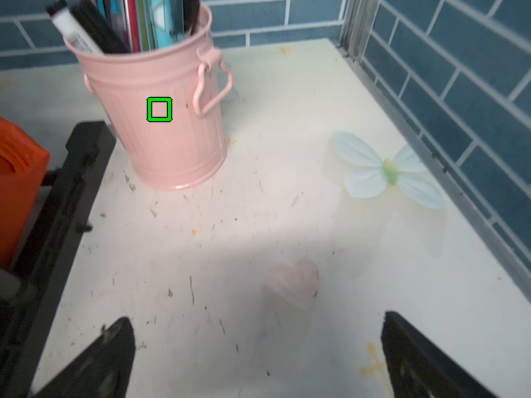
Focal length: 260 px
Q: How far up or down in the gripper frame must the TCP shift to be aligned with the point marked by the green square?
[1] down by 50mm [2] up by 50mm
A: [2] up by 50mm
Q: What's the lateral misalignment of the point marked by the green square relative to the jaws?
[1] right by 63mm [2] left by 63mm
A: [2] left by 63mm
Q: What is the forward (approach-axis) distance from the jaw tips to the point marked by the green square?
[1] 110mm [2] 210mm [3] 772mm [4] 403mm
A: [1] 110mm
